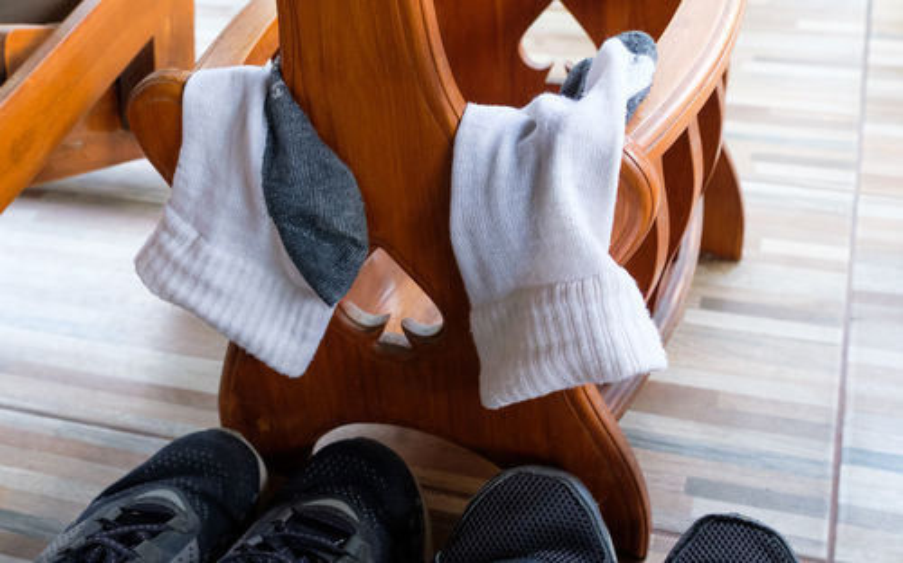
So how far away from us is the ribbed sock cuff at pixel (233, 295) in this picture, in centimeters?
Approximately 84.9 cm.
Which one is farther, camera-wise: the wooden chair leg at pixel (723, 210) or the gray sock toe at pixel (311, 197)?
The wooden chair leg, it's more distant.
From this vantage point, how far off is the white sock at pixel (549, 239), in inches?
I'd estimate 31.3 in.
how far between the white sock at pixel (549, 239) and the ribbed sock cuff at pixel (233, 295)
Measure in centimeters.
16.3 cm or so.
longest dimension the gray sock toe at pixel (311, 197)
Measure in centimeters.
Around 11.5 cm, longest side.
